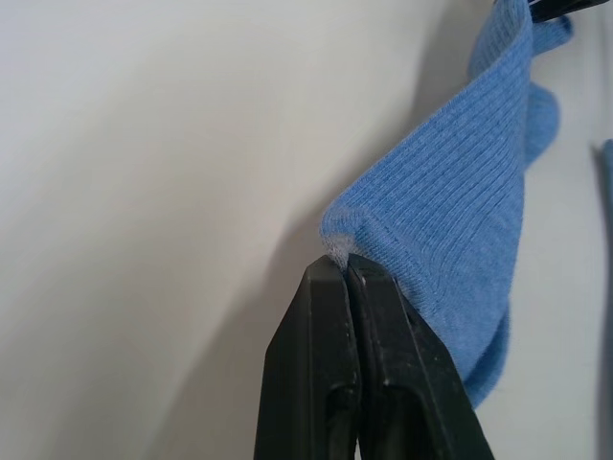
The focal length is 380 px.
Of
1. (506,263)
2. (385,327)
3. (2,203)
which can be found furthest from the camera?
(506,263)

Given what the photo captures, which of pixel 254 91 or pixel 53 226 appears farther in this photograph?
pixel 254 91

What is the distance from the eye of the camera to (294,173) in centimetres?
12.6

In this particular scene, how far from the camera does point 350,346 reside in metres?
0.06

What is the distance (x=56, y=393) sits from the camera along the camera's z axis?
83 millimetres

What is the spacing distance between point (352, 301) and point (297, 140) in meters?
0.08

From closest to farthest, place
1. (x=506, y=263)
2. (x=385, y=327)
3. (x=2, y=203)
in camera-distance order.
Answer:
(x=385, y=327) < (x=2, y=203) < (x=506, y=263)

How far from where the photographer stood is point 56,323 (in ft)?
0.29

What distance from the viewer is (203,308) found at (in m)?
0.10

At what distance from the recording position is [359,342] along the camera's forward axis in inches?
2.55

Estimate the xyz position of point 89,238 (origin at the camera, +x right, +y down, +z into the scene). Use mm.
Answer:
(-58, 2, 99)

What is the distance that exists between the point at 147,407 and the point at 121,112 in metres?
0.09

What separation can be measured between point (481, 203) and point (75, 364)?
12.3 centimetres

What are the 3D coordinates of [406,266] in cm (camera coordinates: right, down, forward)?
(2.6, 1.0, 9.9)

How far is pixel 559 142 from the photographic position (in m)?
0.19

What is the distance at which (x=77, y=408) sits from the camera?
8.3 cm

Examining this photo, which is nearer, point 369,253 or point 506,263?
point 369,253

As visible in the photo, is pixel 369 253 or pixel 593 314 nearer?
pixel 369 253

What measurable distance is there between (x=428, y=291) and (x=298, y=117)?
78 mm

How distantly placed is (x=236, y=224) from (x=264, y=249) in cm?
1.1

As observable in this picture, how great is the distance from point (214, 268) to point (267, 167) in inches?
1.54

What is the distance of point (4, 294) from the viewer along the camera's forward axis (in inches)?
3.45

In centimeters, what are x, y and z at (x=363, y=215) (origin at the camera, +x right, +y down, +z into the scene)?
(1.5, -0.4, 10.3)
